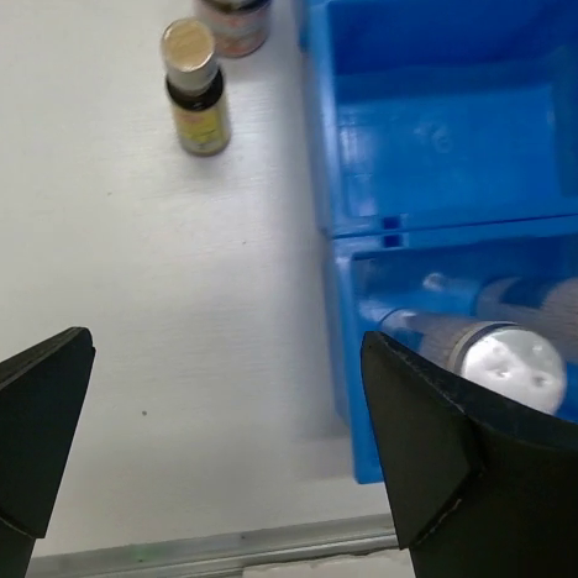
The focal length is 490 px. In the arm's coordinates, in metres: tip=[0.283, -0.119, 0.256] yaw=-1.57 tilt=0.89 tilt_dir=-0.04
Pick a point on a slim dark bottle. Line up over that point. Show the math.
Slim dark bottle: pixel (194, 74)
Spot straight below the gripper: (220, 307)
Gap right in the image ≈ -0.015 m
Gap up in the image ≈ 0.127 m
Image right, in the arm's axes = (cos(yaw), sin(yaw)) = (cos(-1.57), sin(-1.57)) = (0.001, -1.000)
Image up, in the arm's axes = (-sin(yaw), cos(yaw)) = (1.000, 0.001)
Move = gap right × image right + gap up × image up = -0.015 × (0.001, -1.000) + 0.127 × (1.000, 0.001) = (0.127, 0.015) m
Goal = tip + move = (0.283, -0.119) + (0.127, 0.015) = (0.410, -0.104) m
Length of the move = √(0.127² + 0.015²) = 0.128 m
Lined up to begin with (within 0.02 m)? 0.128 ≥ 0.02, so no
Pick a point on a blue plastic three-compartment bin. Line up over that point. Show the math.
Blue plastic three-compartment bin: pixel (468, 164)
Spot straight below the gripper: (220, 307)
Gap right in the image ≈ 0.204 m
Gap up in the image ≈ 0.118 m
Image right, in the arm's axes = (cos(yaw), sin(yaw)) = (cos(-1.57), sin(-1.57)) = (0.001, -1.000)
Image up, in the arm's axes = (-sin(yaw), cos(yaw)) = (1.000, 0.001)
Move = gap right × image right + gap up × image up = 0.204 × (0.001, -1.000) + 0.118 × (1.000, 0.001) = (0.118, -0.204) m
Goal = tip + move = (0.283, -0.119) + (0.118, -0.204) = (0.401, -0.323) m
Length of the move = √(0.118² + (-0.204)²) = 0.236 m
Lined up to begin with (within 0.02 m)? 0.236 ≥ 0.02, so no
